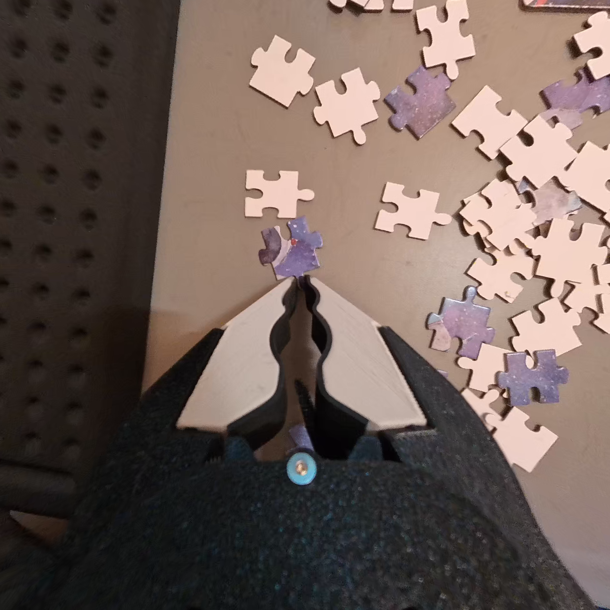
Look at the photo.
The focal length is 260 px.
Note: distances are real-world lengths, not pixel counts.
distance from the point at column 369, row 163 to the point at column 406, row 56	6.3cm.
viewer distance to the point at column 369, row 163	15.0cm.
the point at column 406, row 56 camera range	14.7cm.
